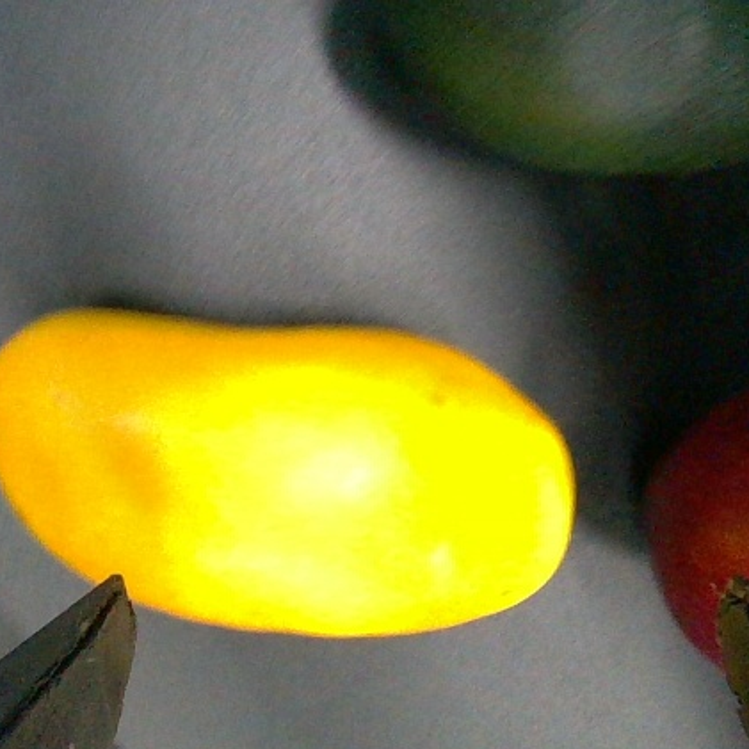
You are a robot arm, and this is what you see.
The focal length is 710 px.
hand move to the small yellow oval fruit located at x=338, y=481: 1.0 cm to the left / 0.2 cm up / 2.6 cm forward
